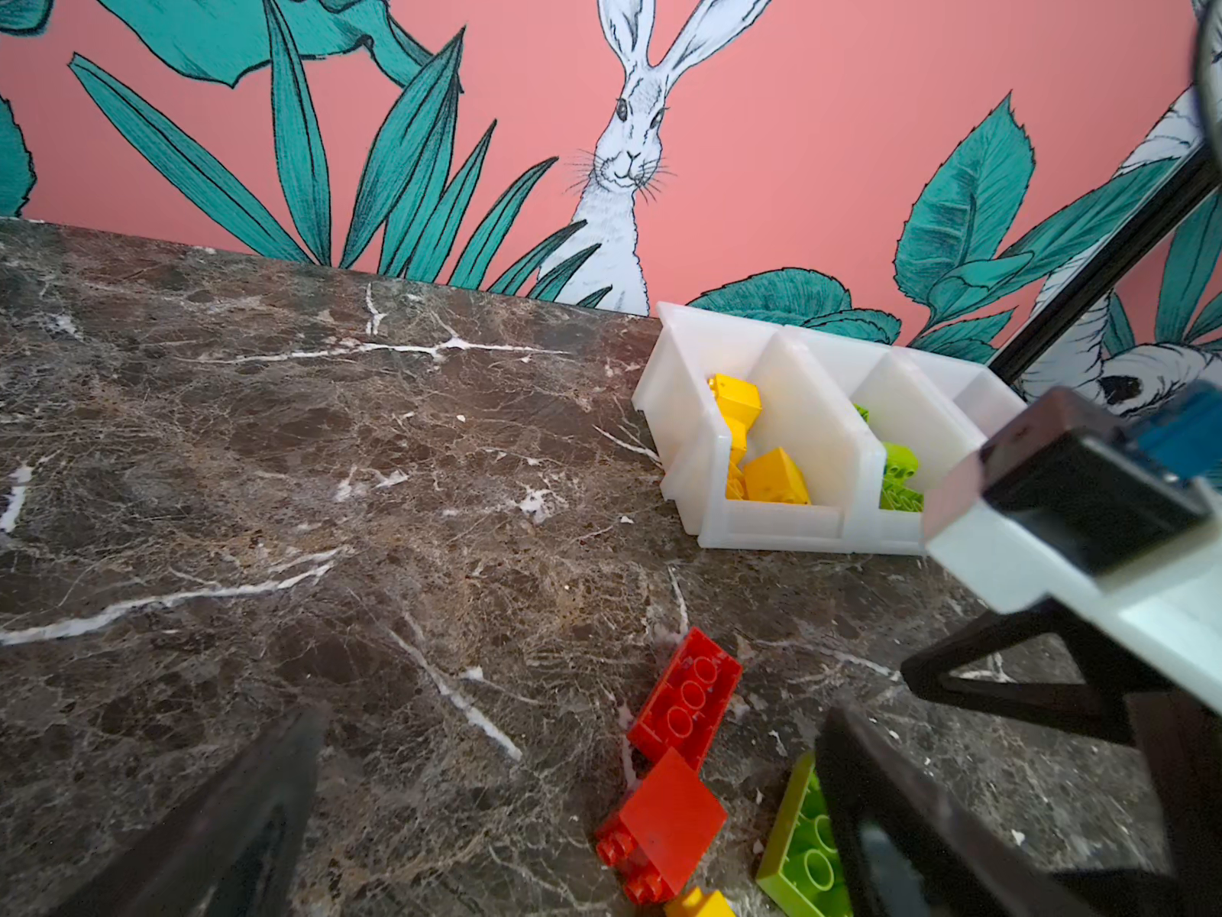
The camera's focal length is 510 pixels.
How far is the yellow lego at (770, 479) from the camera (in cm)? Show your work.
True size ~ 3.8 cm
Edge pixels: (745, 484), (801, 475)
Apparent size = sqrt((801 - 745)**2 + (484 - 475)**2) = 57 px
Depth = focal length * true size / apparent size = 510 * 3.8 / 57 = 34.0 cm
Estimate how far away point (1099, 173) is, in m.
0.599
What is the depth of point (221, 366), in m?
0.342
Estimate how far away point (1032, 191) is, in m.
0.596
